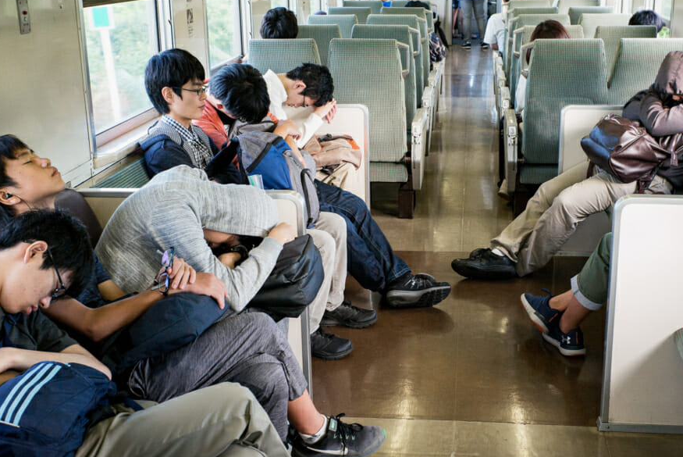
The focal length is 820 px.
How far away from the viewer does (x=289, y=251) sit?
2.51 metres

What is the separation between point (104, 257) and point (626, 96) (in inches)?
136

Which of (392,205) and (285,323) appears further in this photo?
(392,205)

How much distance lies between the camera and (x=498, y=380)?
3.12 metres

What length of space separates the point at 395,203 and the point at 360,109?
1.11 metres

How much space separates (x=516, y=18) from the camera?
6913mm

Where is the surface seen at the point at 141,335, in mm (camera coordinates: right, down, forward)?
(-510, 273, 2117)

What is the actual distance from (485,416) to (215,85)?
1.67m

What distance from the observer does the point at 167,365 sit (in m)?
2.19

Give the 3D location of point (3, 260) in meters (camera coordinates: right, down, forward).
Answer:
(-0.75, 0.07, 1.85)

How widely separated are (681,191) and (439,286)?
129 cm

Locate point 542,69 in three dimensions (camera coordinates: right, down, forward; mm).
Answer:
(1172, -927, 4702)

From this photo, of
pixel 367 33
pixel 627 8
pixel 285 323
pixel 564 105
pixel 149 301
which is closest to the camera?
pixel 149 301

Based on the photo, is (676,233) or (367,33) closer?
(676,233)

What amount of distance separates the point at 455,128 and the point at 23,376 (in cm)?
637

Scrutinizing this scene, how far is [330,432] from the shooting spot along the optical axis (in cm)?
257

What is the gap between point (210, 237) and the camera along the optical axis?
2536mm

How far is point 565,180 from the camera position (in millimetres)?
4126

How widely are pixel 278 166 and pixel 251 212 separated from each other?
52cm

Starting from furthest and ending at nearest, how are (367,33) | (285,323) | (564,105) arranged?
(367,33) → (564,105) → (285,323)

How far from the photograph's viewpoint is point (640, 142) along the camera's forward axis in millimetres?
3609

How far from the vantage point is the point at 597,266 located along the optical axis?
3.02 m
